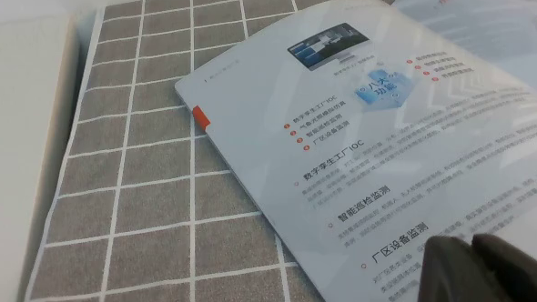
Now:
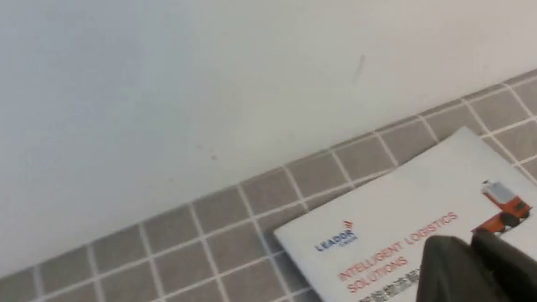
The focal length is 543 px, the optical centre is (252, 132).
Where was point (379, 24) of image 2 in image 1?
out of view
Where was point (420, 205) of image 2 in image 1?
out of view
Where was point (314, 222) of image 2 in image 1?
out of view
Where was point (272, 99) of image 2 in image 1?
out of view
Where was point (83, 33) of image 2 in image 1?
out of view
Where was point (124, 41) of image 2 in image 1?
out of view
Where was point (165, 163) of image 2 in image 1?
out of view
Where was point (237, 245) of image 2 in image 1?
out of view
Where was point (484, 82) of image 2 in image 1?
out of view
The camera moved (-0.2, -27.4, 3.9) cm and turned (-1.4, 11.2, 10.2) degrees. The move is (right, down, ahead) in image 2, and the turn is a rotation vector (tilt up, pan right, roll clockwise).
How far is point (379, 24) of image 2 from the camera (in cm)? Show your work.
Same point in image 1: out of view, so can't triangulate
Estimated depth ~ 47.8 cm
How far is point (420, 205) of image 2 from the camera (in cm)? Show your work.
Same point in image 1: out of view, so can't triangulate
Estimated depth ~ 51.2 cm
